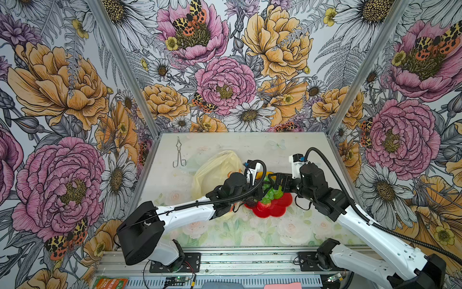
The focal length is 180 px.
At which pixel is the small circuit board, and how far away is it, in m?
(176, 279), 0.719 m
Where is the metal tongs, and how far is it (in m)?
(178, 145), 1.179 m
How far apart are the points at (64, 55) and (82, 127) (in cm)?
23.7
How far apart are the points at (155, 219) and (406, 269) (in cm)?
59.5
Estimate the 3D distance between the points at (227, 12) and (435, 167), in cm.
96.8
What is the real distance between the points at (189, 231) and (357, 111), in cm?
107.7
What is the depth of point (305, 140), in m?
1.238
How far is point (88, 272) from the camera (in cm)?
70.1
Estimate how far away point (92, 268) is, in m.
0.720
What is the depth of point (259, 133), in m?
1.279
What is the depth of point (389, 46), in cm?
80.1
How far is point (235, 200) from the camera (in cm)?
64.9
